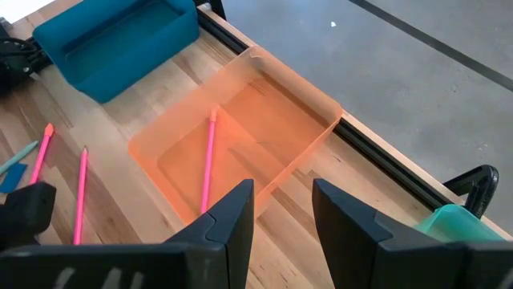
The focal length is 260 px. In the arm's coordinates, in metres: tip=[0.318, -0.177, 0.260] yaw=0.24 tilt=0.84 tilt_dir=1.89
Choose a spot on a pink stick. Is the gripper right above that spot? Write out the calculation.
Pink stick: at (207, 160)
Going straight down, the gripper lands at: (288, 251)
Offset right in the picture ≈ -0.120 m
Offset up in the picture ≈ 0.130 m
Picture right, in the arm's axes = (cos(yaw), sin(yaw)) = (cos(0.24), sin(0.24)) = (0.971, 0.238)
Picture up, in the arm's axes = (-sin(yaw), cos(yaw)) = (-0.238, 0.971)
Move = offset right * picture right + offset up * picture up = -0.120 * (0.971, 0.238) + 0.130 * (-0.238, 0.971) = (-0.147, 0.098) m
Target = tip + move = (0.318, -0.177) + (-0.147, 0.098) = (0.171, -0.079) m
Length of the move = sqrt((-0.147)^2 + 0.098^2) = 0.177 m
Lined up (within 0.02 m)? 0.177 >= 0.02, so no
